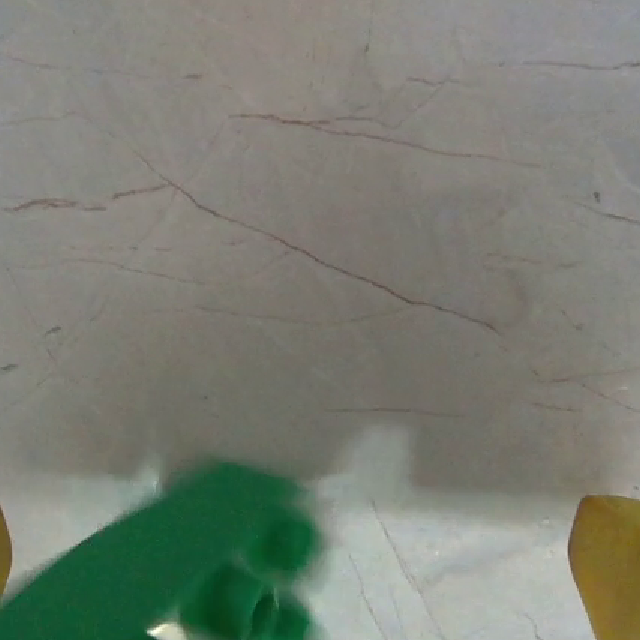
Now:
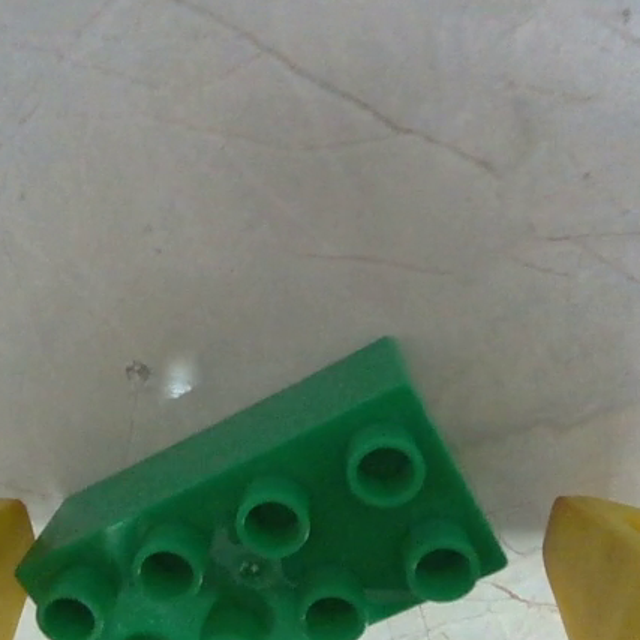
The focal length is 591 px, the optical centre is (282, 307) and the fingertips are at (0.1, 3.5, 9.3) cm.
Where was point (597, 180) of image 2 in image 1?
[588, 330]
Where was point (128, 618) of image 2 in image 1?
out of view
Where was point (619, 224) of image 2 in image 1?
[613, 364]
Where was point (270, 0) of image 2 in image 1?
[293, 212]
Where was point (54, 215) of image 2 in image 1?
[125, 391]
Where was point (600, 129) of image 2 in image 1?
[585, 289]
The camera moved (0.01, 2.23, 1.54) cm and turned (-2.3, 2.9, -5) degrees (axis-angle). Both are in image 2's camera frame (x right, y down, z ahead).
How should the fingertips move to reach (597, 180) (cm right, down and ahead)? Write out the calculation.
Same point in image 1: (588, 330)
Lens distortion: small
Corrected for the turn = (588, 330) rotated by (2.3, -2.9, 5) degrees = (549, 331)
Parallax in y = 331 - 180 = 151 px
Pixels from centre = 331 - 307 = 24 px
Depth = (focal length × move down - pixels from centre × move ahead) / parallax = (591 × 2.23 - 24 × 1.54) / 151 = (1317.93 - 36.96) / 151 = 1280.97 / 151 = 8.5 cm
Right of the camera = (x - centre x) × depth / focal length = (597 - 282) × 8.5 / 591 = 4.5 cm
Down from the camera = (y - centre y) × depth / focal length = (180 - 307) × 8.5 / 591 = -1.8 cm
Offset = (right, down, depth) - fingertips = (4.5, -1.8, 8.5) - (0.1, 3.5, 9.3) = (4.4, -5.3, -0.8) cm
Between the fingers? no
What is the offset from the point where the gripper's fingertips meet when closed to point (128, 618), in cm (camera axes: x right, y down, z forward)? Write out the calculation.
Same point in image 1: out of view, so can't triangulate
Estimated depth ≈ 8.6 cm
Right of the camera = (x - centre x) × depth / focal length = (128 - 282) × 8.6 / 591 = -2.2 cm
Down from the camera = (y - centre y) × depth / focal length = (618 - 307) × 8.6 / 591 = 4.5 cm
Offset = (right, down, depth) - fingertips = (-2.2, 4.5, 8.6) - (0.1, 3.5, 9.3) = (-2.3, 1.0, -0.7) cm
Between the fingers? maybe
